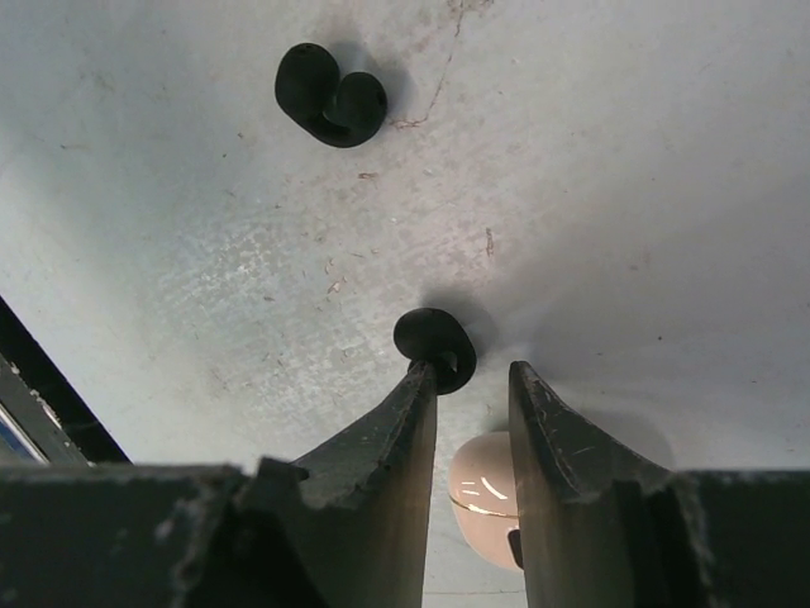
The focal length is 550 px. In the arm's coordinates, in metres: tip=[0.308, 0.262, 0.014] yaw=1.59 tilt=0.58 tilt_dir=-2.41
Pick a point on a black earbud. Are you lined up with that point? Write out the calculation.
Black earbud: pixel (332, 104)
Spot straight below the gripper: (474, 364)
Offset right in the picture ≈ -0.037 m
Offset up in the picture ≈ 0.068 m
Picture right, in the arm's axes = (cos(yaw), sin(yaw)) = (cos(1.59), sin(1.59)) = (-0.019, 1.000)
Picture up, in the arm's axes = (-sin(yaw), cos(yaw)) = (-1.000, -0.019)
Move = offset right × picture right + offset up × picture up = -0.037 × (-0.019, 1.000) + 0.068 × (-1.000, -0.019) = (-0.067, -0.038) m
New position = tip + move = (0.308, 0.262) + (-0.067, -0.038) = (0.241, 0.224) m
Length of the move = √((-0.067)² + (-0.038)²) = 0.077 m
Lined up (within 0.02 m)? 0.077 ≥ 0.02, so no
